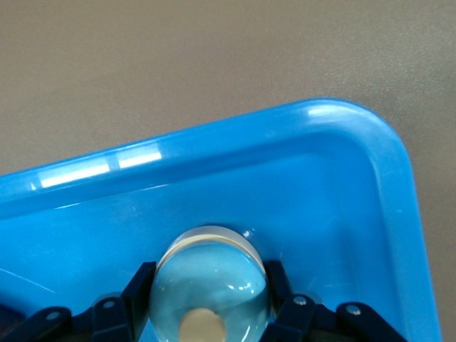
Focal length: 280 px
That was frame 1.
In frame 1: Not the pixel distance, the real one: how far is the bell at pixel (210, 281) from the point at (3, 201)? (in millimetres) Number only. 114
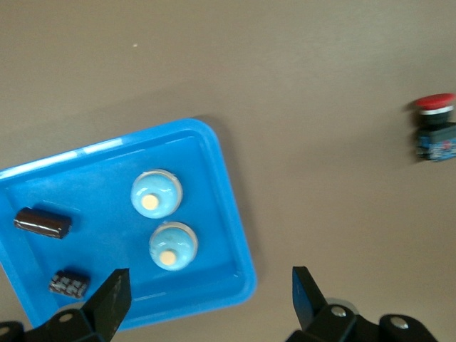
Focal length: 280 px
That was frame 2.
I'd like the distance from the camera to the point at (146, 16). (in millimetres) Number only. 331
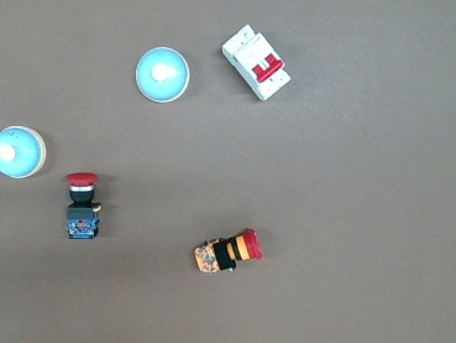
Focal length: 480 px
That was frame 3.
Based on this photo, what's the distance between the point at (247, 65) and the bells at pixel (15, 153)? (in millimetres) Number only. 282
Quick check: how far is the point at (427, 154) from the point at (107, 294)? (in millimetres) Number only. 430
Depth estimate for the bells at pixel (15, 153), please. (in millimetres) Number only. 535
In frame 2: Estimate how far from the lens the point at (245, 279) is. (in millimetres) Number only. 377
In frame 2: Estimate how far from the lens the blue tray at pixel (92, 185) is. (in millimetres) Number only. 377
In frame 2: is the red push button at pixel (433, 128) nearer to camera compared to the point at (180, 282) Yes.
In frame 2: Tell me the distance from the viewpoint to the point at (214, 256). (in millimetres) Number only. 400
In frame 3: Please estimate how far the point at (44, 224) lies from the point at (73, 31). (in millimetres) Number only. 242
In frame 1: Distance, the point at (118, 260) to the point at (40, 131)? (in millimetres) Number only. 93
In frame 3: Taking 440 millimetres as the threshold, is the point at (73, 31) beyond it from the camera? Yes.
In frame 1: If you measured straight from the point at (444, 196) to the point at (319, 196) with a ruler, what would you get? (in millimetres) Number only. 62
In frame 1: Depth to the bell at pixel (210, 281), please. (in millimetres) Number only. 118
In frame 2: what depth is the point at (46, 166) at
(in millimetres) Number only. 342
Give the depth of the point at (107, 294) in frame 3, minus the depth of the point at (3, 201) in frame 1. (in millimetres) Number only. 459
